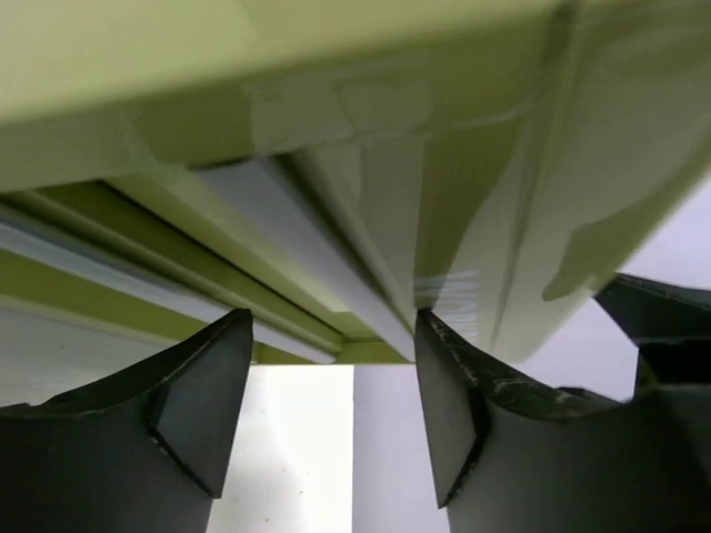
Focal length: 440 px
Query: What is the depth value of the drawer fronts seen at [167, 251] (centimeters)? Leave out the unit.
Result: 12.9
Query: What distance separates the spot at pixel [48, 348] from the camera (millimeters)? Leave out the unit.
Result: 177
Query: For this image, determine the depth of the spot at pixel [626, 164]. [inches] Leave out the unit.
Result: 2.4
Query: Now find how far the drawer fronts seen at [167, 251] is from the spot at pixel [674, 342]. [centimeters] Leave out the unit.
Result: 25.8
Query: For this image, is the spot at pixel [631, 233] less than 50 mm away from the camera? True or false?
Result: false
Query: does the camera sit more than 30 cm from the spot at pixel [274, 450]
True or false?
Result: true
